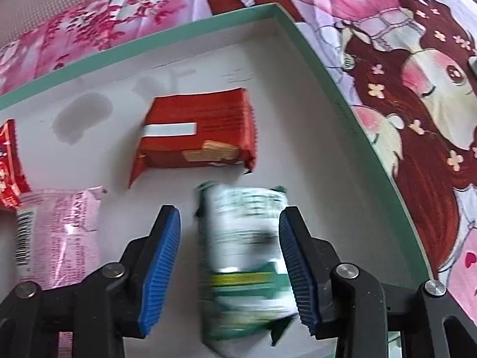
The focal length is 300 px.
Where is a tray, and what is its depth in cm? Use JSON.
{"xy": [79, 116], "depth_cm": 22.3}
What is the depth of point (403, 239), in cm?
12.3
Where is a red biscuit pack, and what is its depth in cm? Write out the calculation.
Position in the image: (189, 130)
Edges: (140, 140), (255, 129)
Size in the image = sqrt((255 - 140)^2 + (140 - 129)^2) = 116 px
Actual size: about 6.5 cm
Depth = focal length * actual size / size in the image = 300 * 6.5 / 116 = 16.8 cm
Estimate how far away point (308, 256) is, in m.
0.08
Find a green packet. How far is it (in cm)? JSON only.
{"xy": [246, 301], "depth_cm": 11.1}
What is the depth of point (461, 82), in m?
0.19
